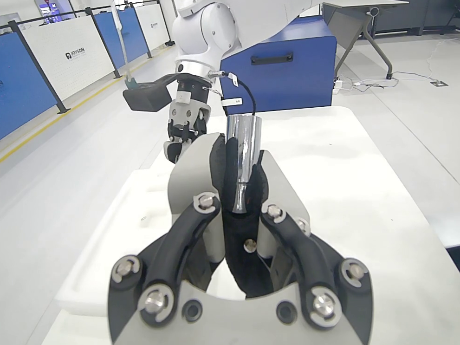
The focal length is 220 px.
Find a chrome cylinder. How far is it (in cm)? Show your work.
Location: (244, 128)
Edge pixels: (241, 213), (244, 114)
Apparent size = √((244 − 241)² + (213 − 114)²) = 99 px
Actual size ≈ 5.5 cm
Depth = focal length × actual size ÷ apparent size = 220 × 5.5 ÷ 99 = 12.2 cm
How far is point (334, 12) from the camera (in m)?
2.931
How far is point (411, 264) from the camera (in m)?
0.308
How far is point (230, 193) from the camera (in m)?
0.112
